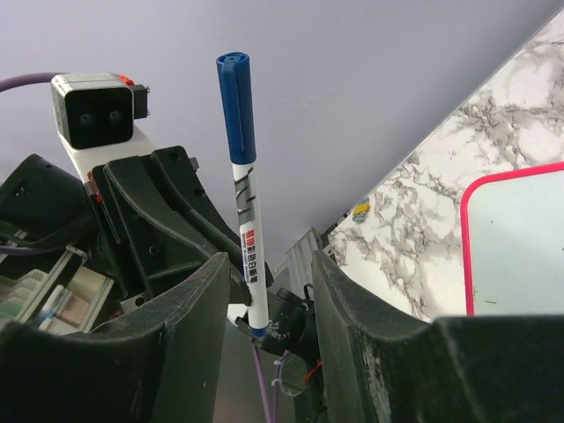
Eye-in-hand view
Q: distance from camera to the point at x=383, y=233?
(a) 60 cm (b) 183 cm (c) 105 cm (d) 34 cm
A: a
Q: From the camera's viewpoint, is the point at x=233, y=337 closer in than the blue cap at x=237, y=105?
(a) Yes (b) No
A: b
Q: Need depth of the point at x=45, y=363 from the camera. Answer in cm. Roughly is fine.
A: 4 cm.
